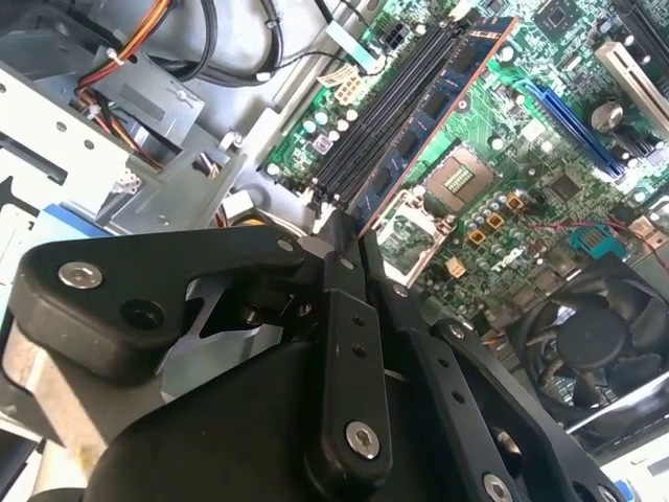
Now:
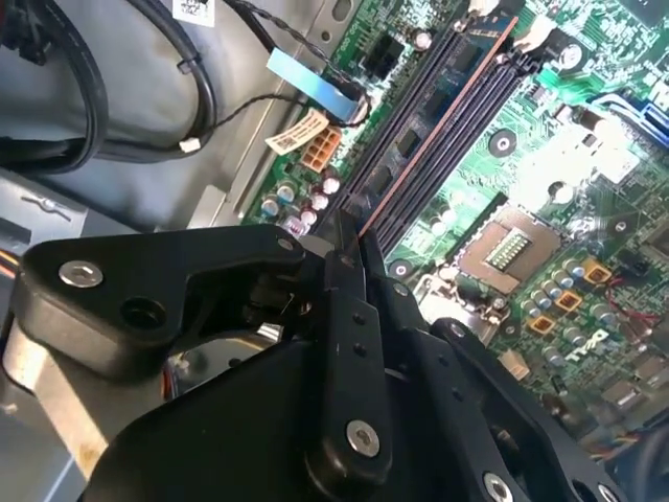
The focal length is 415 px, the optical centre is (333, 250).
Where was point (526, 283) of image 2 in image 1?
[469, 206]
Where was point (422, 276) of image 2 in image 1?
[401, 191]
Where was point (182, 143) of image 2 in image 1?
[258, 74]
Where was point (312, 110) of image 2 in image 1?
[346, 64]
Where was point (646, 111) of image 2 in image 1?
[546, 93]
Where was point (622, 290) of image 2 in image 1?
[530, 219]
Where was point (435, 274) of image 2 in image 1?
[410, 190]
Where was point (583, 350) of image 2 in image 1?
[503, 264]
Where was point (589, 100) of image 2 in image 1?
[514, 82]
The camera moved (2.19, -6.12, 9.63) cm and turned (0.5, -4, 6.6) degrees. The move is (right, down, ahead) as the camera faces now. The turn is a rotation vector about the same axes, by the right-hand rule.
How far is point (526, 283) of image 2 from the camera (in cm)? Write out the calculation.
Same point in image 1: (469, 206)
Lens distortion: small
Without the rotation = (469, 206) rotated by (-0.5, 4, -6.6) degrees = (496, 191)
Parallax in y = 191 - 283 = -92 px
Pixels from centre = 191 - 250 = -59 px
Depth = (focal length * move down - pixels from centre * move ahead) / parallax = (415 * (-6.12) - (-59) * 9.63) / (-92) = (-2539.8 - (-568.17)) / (-92) = -1971.63 / (-92) = 21.4 cm
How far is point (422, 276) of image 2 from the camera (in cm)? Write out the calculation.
Same point in image 1: (401, 191)
Lens distortion: small
Without the rotation = (401, 191) rotated by (-0.5, 4, -6.6) degrees = (424, 185)
Parallax in y = 185 - 276 = -91 px
Pixels from centre = 185 - 250 = -65 px
Depth = (focal length * move down - pixels from centre * move ahead) / parallax = (415 * (-6.12) - (-65) * 9.63) / (-91) = (-2539.8 - (-625.95)) / (-91) = -1913.85 / (-91) = 21.0 cm
